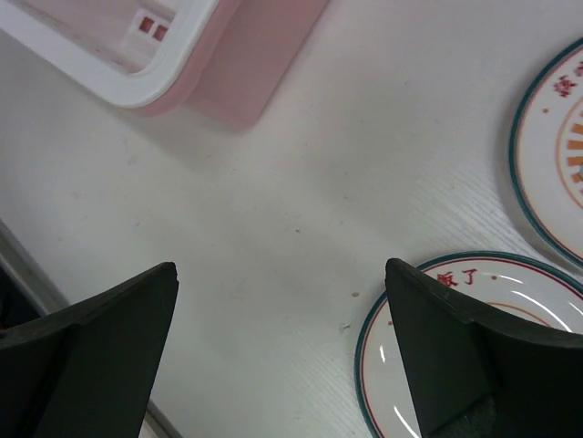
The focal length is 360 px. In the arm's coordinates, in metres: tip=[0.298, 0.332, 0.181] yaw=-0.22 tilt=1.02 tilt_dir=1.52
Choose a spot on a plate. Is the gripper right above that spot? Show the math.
Plate: at (523, 286)
Spot straight below the gripper: (337, 267)
Offset right in the image ≈ 0.132 m
Offset up in the image ≈ -0.016 m
Image right, in the arm's axes = (cos(yaw), sin(yaw)) = (cos(-0.22), sin(-0.22)) = (0.976, -0.218)
Image up, in the arm's axes = (-sin(yaw), cos(yaw)) = (0.218, 0.976)
Move = offset right * image right + offset up * image up = 0.132 * (0.976, -0.218) + (-0.016) * (0.218, 0.976) = (0.125, -0.044) m
Target = tip + move = (0.298, 0.332) + (0.125, -0.044) = (0.423, 0.288) m
Distance to move = sqrt(0.125^2 + (-0.044)^2) = 0.133 m
Lined up (within 0.02 m)? 0.133 >= 0.02, so no
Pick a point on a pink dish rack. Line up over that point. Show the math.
Pink dish rack: at (128, 49)
Spot straight below the gripper: (337, 267)
Offset right in the image ≈ -0.189 m
Offset up in the image ≈ 0.209 m
Image right, in the arm's axes = (cos(yaw), sin(yaw)) = (cos(-0.22), sin(-0.22)) = (0.976, -0.218)
Image up, in the arm's axes = (-sin(yaw), cos(yaw)) = (0.218, 0.976)
Move = offset right * image right + offset up * image up = -0.189 * (0.976, -0.218) + 0.209 * (0.218, 0.976) = (-0.139, 0.245) m
Target = tip + move = (0.298, 0.332) + (-0.139, 0.245) = (0.159, 0.577) m
Distance to move = sqrt((-0.139)^2 + 0.245^2) = 0.282 m
Lined up already (within 0.02 m)? 0.282 >= 0.02, so no
